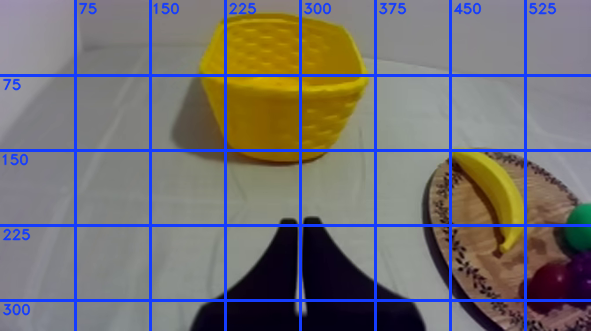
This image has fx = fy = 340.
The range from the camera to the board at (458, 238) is 34.6 cm.
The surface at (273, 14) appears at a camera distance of 48.6 cm.
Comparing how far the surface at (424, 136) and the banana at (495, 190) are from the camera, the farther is the surface at (424, 136).
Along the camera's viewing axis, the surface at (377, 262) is 32.7 cm out.
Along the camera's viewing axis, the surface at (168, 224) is 33.6 cm out.
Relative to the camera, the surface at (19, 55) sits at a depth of 41.6 cm.
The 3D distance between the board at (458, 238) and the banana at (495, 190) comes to 9.6 cm.
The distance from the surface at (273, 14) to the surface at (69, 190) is 38.3 cm.
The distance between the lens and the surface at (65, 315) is 23.7 cm.
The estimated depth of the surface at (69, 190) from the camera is 34.9 cm.
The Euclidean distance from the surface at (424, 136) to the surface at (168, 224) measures 38.9 cm.
